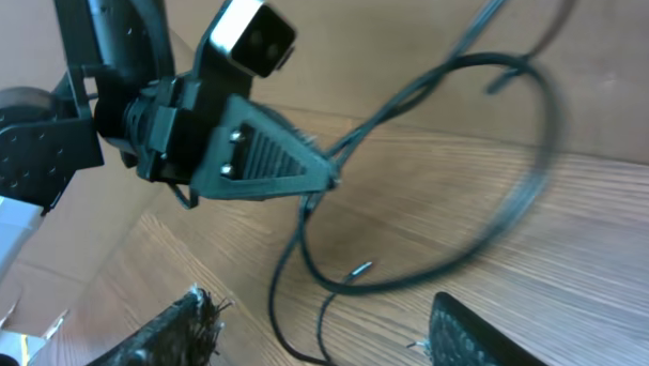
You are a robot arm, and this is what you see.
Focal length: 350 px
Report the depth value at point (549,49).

31.5 centimetres

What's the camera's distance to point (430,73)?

43.0 centimetres

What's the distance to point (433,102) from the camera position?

47.9 centimetres

